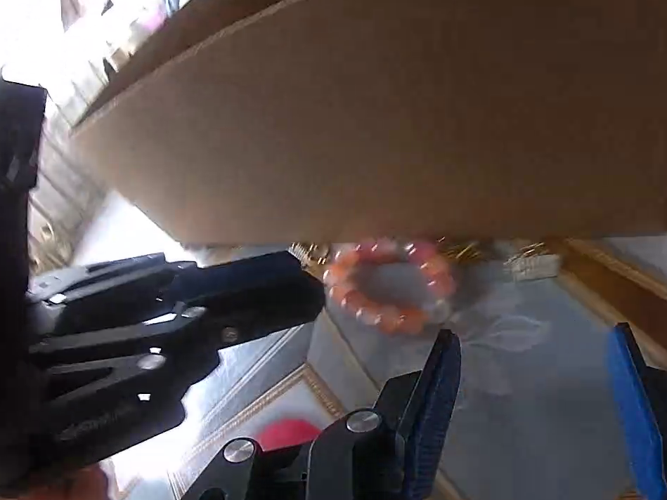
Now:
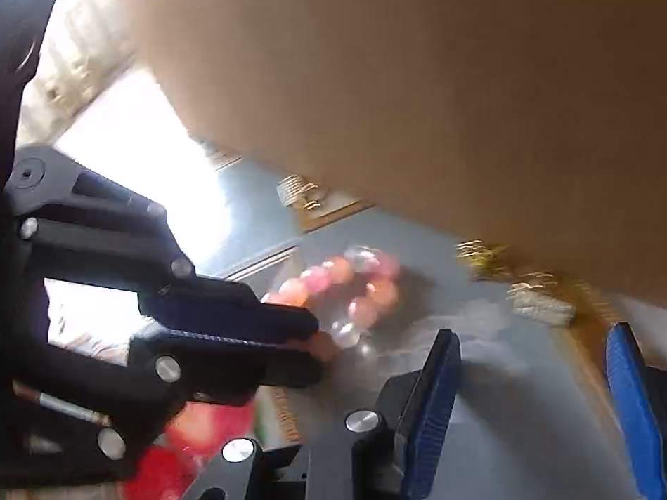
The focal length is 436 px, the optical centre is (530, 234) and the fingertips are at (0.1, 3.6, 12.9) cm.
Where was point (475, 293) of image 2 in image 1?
[481, 277]
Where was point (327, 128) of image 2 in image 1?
[311, 189]
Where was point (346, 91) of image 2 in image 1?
[319, 150]
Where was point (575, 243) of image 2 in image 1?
[550, 212]
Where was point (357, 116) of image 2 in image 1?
[334, 168]
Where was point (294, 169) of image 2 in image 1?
[292, 238]
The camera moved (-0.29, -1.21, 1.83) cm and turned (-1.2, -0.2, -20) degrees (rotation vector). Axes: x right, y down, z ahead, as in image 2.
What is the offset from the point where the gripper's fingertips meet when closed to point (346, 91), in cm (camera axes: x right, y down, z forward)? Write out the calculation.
Same point in image 1: (319, 150)
Lens distortion: too large to triangulate
Depth ≈ 11.9 cm
Right of the camera ≈ -5.6 cm
Down from the camera ≈ -4.3 cm
Offset = (right, down, depth) − fingertips = (-5.6, -4.3, 11.9) − (0.1, 3.6, 12.9) = (-5.7, -7.9, -1.0) cm
Between the fingers? no
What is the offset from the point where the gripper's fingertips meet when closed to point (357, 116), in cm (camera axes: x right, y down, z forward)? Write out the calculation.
Same point in image 1: (334, 168)
Lens distortion: too large to triangulate
Depth ≈ 12.6 cm
Right of the camera ≈ -5.5 cm
Down from the camera ≈ -3.7 cm
Offset = (right, down, depth) − fingertips = (-5.5, -3.7, 12.6) − (0.1, 3.6, 12.9) = (-5.6, -7.3, -0.3) cm
Between the fingers? no
